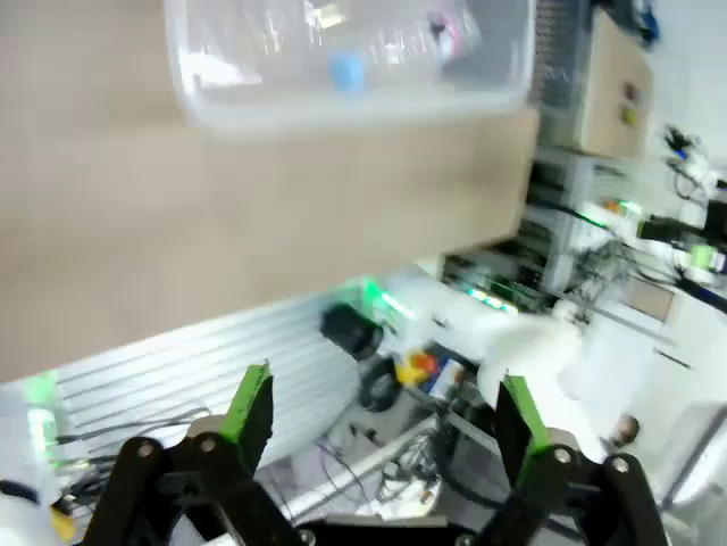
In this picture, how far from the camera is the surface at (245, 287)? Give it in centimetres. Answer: Close to 48.3 centimetres.
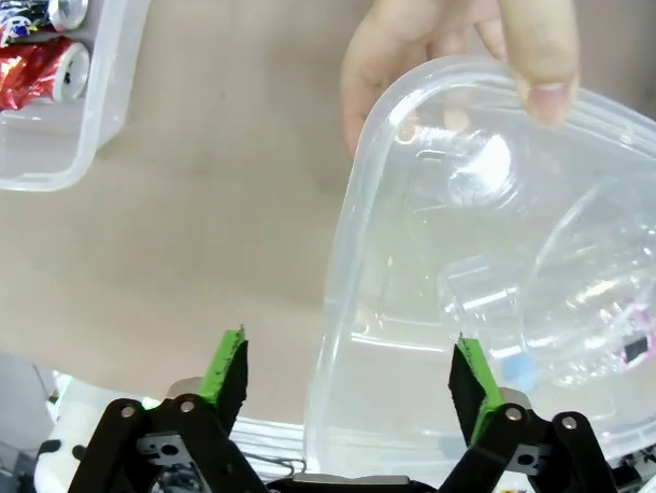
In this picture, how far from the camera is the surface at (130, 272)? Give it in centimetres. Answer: Close to 33.5 centimetres.
